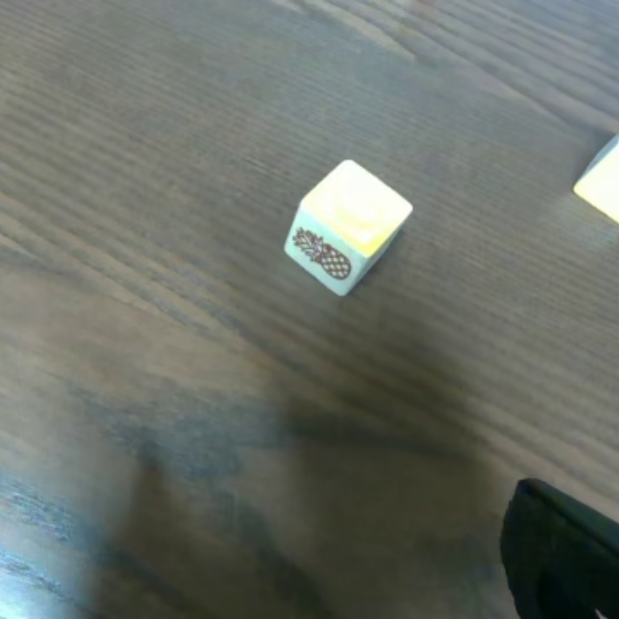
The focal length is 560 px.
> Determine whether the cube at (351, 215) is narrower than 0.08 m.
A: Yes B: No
A
